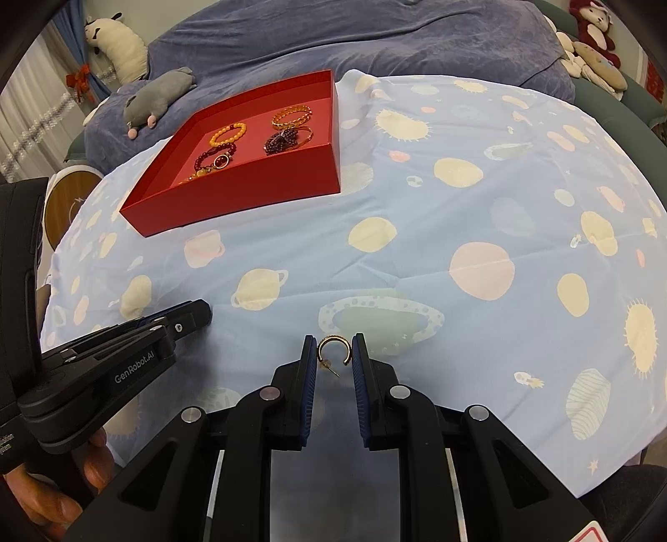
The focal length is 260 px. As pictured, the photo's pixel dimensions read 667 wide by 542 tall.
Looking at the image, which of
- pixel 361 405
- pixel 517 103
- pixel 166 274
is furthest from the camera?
pixel 517 103

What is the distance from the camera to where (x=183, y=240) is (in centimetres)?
21.9

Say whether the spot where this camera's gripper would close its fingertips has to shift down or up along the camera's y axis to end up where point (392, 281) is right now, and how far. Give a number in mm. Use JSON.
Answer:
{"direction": "up", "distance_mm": 36}

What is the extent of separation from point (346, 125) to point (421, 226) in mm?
176

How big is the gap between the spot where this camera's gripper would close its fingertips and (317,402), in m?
0.033

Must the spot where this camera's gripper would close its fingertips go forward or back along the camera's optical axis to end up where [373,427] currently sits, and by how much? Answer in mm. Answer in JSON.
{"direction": "back", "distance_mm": 62}

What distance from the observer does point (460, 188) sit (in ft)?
0.611

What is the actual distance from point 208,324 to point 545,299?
9.19 inches

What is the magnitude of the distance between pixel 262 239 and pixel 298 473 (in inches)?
6.54

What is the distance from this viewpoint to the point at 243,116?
336mm

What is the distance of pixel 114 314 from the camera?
19.5 centimetres

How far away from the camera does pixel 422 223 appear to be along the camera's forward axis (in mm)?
176

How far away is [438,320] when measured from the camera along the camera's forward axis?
0.140 m

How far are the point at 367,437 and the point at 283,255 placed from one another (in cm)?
14.2

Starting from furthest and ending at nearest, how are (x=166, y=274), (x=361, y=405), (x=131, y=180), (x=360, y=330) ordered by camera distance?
(x=131, y=180)
(x=166, y=274)
(x=360, y=330)
(x=361, y=405)

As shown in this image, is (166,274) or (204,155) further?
(204,155)

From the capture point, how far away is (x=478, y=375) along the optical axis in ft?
0.392

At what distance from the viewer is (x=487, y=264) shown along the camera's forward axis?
150 millimetres

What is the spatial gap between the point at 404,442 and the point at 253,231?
0.611 ft

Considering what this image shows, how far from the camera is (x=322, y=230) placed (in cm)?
18.9

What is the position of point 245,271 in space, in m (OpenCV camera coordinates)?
(-0.066, -0.007, 0.185)

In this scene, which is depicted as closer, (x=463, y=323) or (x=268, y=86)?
(x=463, y=323)

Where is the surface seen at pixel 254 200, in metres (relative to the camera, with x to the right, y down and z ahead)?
(-0.070, -0.069, 0.208)

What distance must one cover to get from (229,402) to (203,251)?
13.1 cm

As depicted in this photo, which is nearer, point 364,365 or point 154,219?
point 364,365

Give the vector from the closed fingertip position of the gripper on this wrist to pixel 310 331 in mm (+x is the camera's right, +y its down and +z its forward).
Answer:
(-16, -6, 24)

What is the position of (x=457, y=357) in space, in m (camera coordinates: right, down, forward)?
(0.068, 0.043, 0.127)
